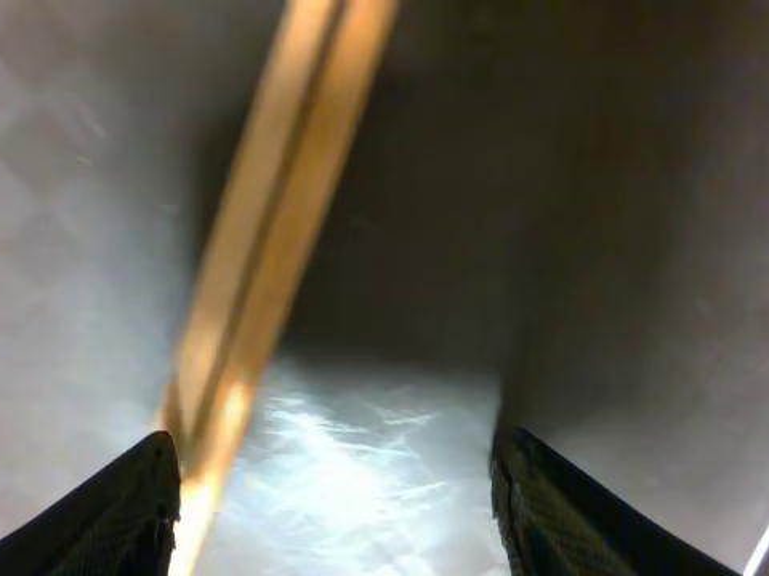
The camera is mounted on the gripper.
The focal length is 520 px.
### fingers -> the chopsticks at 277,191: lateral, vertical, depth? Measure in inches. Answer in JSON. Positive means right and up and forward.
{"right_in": -0.3, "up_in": 1.9, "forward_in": 0.6}

